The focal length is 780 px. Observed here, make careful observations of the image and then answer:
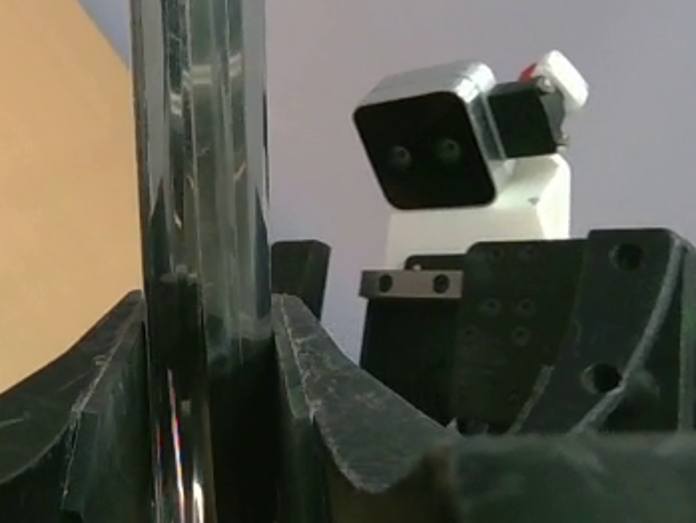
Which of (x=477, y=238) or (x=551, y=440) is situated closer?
(x=551, y=440)

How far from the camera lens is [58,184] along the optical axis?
631mm

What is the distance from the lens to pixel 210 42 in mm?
110

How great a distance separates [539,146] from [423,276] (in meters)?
0.054

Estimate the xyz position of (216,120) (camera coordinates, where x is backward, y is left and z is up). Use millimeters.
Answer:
(-113, 19, 21)

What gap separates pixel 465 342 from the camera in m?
0.230

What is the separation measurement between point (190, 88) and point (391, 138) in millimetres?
153

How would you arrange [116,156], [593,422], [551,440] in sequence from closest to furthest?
[551,440] < [593,422] < [116,156]

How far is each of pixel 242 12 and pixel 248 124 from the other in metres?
0.016

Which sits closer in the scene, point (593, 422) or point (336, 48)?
point (593, 422)

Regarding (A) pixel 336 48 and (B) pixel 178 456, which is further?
(A) pixel 336 48

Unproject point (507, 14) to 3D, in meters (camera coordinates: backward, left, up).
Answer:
(-0.679, -0.135, 0.211)

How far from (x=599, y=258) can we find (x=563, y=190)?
0.068 m

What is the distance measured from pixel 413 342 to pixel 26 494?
0.194 m

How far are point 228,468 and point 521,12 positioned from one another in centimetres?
62.7

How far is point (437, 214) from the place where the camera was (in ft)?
0.884

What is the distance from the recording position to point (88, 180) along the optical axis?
662 millimetres

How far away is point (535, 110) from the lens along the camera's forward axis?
24.6 cm

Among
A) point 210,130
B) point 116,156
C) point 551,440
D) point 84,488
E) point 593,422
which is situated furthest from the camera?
point 116,156

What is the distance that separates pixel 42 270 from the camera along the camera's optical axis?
0.572 meters

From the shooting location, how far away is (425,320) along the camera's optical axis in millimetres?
253

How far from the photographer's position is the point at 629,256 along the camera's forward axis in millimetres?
202

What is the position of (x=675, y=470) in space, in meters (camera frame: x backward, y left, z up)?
(-0.035, -0.014, -0.009)
